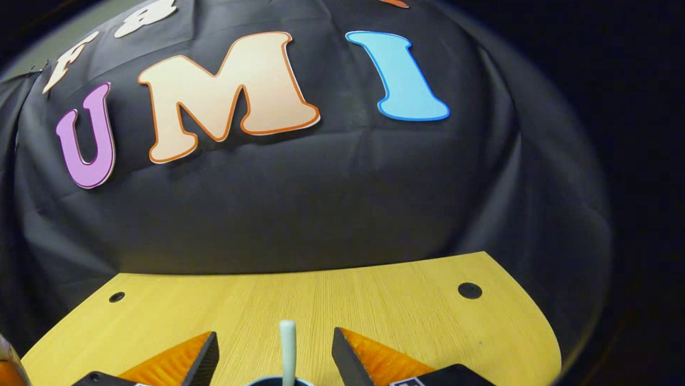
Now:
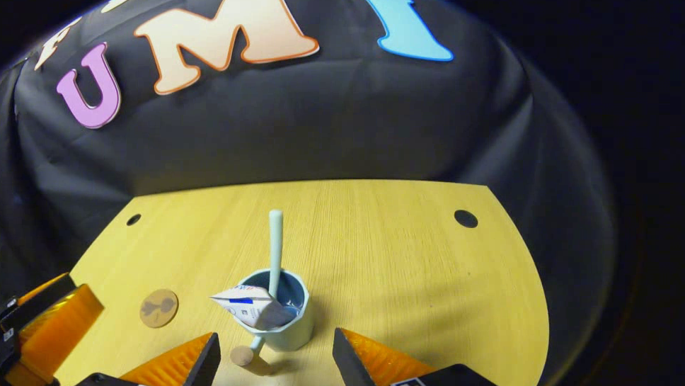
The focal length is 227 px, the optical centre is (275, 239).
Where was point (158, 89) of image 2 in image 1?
[153, 156]
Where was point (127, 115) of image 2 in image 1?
[119, 181]
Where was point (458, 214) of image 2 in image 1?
[461, 287]
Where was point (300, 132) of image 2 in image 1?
[297, 217]
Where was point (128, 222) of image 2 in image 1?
[110, 299]
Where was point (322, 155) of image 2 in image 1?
[319, 242]
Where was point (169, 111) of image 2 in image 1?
[162, 184]
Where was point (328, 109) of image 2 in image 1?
[327, 192]
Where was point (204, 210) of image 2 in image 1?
[192, 298]
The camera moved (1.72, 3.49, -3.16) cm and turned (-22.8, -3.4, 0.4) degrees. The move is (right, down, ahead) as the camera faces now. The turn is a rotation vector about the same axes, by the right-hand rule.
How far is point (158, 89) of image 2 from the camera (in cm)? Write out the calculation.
In image 1: (153, 156)
Lens distortion: too large to triangulate
Estimated depth ≈ 35.9 cm
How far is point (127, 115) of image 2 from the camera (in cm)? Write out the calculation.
In image 1: (119, 181)
Lens distortion: too large to triangulate
Estimated depth ≈ 39.5 cm
